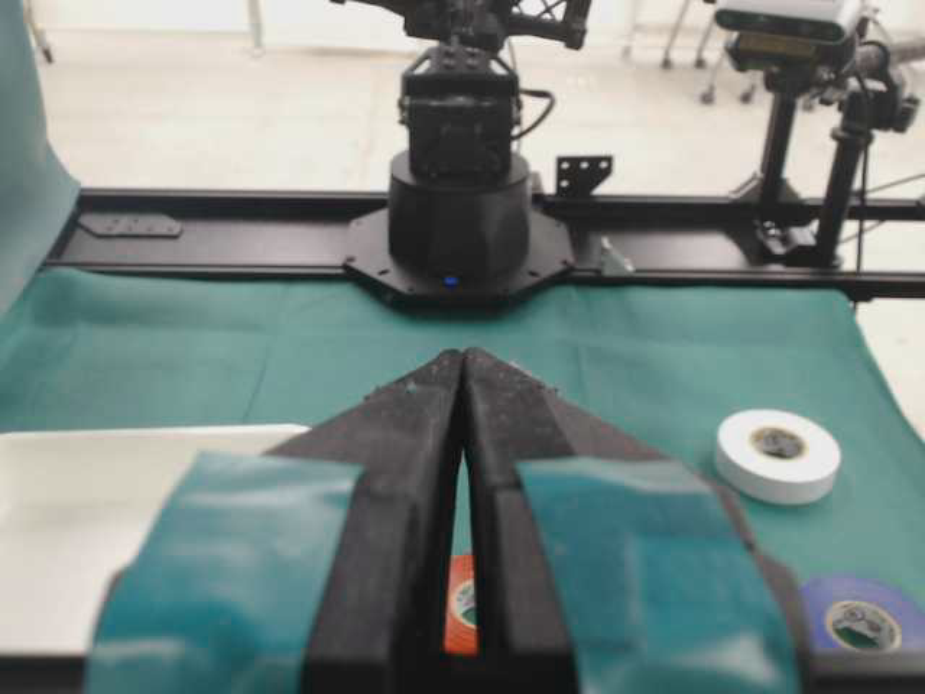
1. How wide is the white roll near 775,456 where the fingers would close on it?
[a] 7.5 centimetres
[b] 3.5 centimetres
a
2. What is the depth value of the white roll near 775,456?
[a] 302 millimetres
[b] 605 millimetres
b
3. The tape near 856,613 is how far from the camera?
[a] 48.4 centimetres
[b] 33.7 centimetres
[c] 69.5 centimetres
a
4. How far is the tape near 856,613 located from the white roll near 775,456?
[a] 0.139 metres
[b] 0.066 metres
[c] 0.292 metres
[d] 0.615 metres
a
